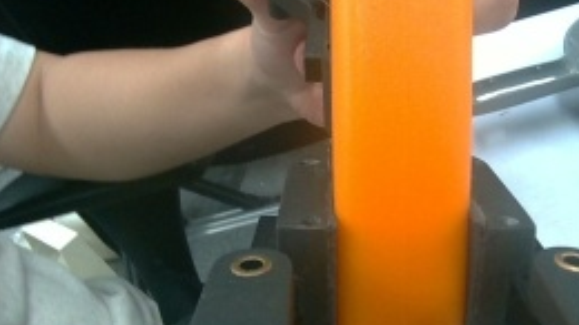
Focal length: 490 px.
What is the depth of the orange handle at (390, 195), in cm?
8.3
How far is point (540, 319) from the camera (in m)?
0.069
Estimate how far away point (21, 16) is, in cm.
104.9
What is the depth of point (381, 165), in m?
0.081
